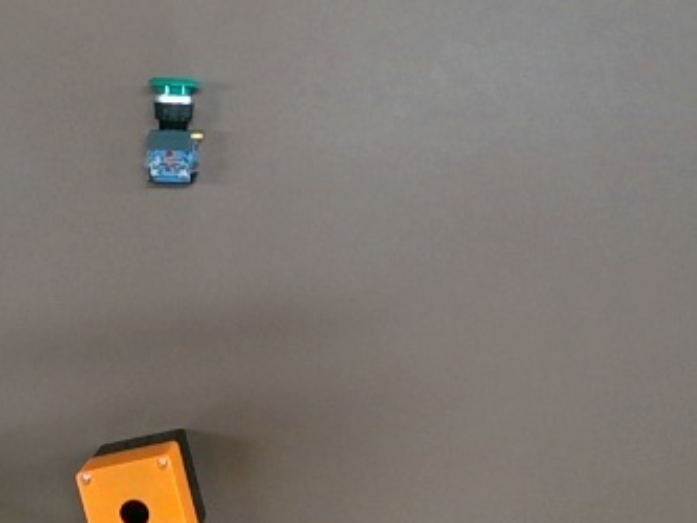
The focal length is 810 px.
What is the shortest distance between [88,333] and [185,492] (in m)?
0.148

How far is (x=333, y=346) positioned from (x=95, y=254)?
203 millimetres

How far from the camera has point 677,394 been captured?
2.135 ft

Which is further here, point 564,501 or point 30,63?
point 564,501

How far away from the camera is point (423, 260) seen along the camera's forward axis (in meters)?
0.637

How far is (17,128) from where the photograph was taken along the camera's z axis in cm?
62.3

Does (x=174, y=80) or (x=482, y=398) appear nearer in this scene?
(x=174, y=80)

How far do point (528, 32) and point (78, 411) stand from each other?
0.464 meters

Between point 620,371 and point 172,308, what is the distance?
14.05 inches

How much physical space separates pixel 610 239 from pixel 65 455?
468 mm

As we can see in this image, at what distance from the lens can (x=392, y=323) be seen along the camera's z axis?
0.643 meters

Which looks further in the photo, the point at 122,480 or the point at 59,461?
the point at 59,461

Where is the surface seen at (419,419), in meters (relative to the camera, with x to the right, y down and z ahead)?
(0.056, 0.126, 0.652)

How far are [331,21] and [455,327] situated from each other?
25.5 centimetres

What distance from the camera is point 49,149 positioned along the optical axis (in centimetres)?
62.5

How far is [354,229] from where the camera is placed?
63.4 centimetres

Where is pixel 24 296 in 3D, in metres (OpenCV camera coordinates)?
(-0.261, 0.028, 0.638)

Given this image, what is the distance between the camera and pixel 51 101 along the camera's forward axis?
2.036 ft

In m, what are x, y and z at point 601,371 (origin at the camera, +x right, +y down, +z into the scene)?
(0.198, 0.086, 0.648)

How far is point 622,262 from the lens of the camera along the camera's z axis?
0.638 meters

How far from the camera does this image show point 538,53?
61.9 cm
